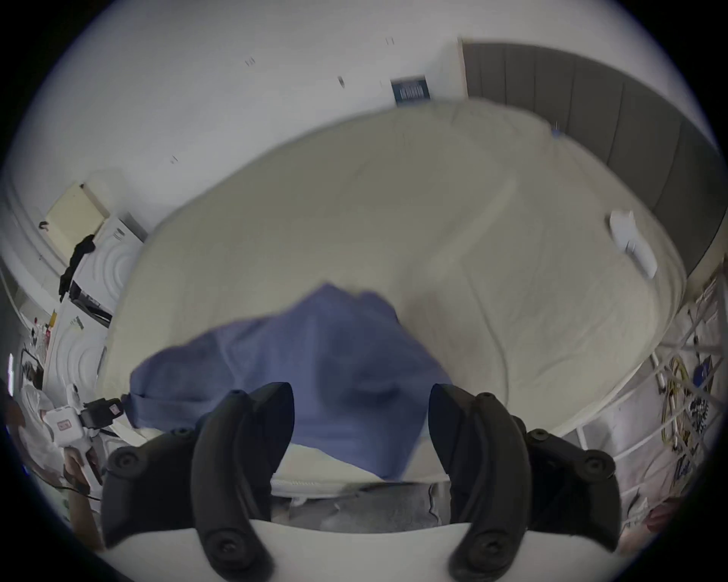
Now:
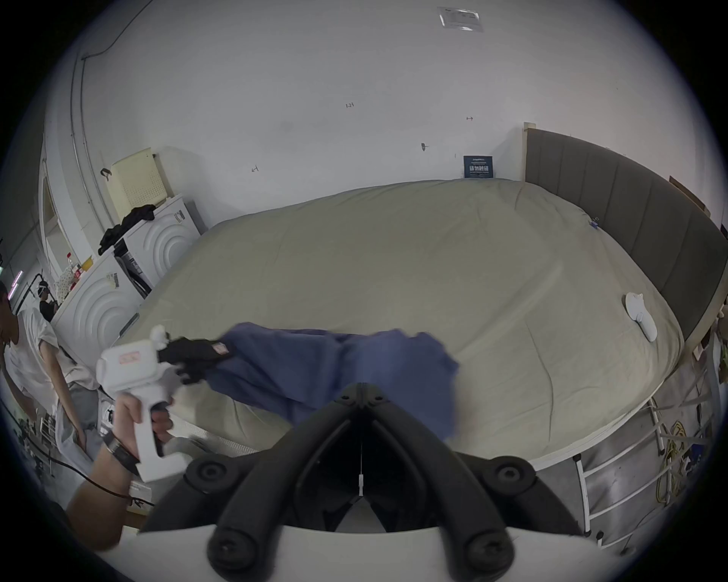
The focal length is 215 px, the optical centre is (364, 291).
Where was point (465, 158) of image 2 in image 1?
[393, 84]
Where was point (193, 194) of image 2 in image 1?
[126, 206]
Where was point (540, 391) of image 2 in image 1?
[488, 374]
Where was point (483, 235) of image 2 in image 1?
[406, 160]
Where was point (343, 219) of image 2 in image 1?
[254, 183]
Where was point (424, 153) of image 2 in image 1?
[343, 89]
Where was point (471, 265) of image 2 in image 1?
[385, 199]
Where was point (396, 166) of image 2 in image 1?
[315, 110]
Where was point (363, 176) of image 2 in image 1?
[281, 129]
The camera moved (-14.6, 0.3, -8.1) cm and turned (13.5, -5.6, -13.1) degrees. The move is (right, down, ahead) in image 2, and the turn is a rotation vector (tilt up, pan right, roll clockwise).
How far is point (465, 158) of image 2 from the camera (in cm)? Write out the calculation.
Match in image 1: (393, 84)
Lens distortion: too large to triangulate
Estimated depth ≈ 95.4 cm
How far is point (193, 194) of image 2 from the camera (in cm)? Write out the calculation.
Match in image 1: (126, 206)
Lens distortion: too large to triangulate
Estimated depth ≈ 116.4 cm
